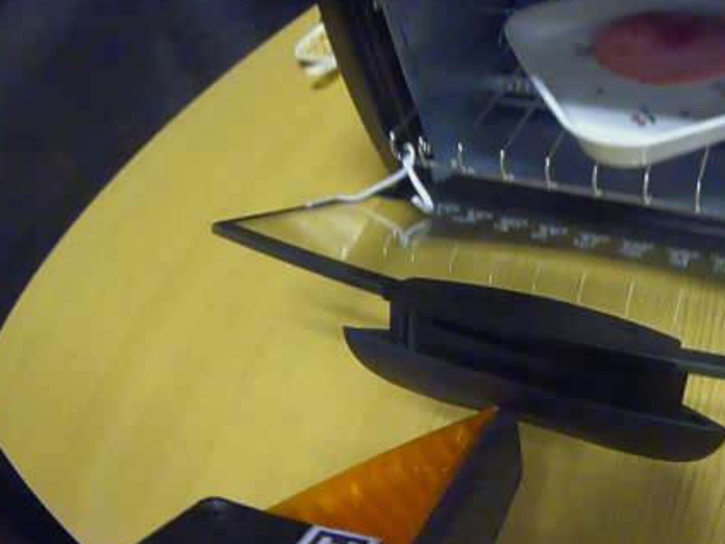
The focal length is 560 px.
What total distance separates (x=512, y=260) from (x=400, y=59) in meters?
0.127

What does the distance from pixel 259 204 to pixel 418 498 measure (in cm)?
31.6

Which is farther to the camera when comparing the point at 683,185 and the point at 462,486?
the point at 683,185

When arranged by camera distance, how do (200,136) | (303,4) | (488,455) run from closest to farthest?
(488,455)
(200,136)
(303,4)

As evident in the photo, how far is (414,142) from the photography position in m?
0.294

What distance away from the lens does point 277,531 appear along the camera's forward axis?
9.6cm

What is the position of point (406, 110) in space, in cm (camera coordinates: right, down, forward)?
(1.9, -9.2, 27.7)

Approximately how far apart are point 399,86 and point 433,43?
0.105 ft

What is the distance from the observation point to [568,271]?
0.261 m

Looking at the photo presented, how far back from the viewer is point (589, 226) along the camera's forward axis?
26.2 centimetres

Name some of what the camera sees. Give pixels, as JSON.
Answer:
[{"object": "white square plate", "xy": [674, 81]}, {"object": "wire rack", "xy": [655, 177]}]

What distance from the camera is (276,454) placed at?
27.1 centimetres

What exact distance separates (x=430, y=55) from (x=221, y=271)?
20.6cm

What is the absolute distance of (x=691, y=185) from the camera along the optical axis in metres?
0.215

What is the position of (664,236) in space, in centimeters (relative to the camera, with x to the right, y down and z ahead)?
(14.3, -1.8, 23.8)

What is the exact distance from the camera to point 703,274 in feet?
0.742

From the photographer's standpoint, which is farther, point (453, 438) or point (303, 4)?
point (303, 4)

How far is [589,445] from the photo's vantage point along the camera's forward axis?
8.25 inches
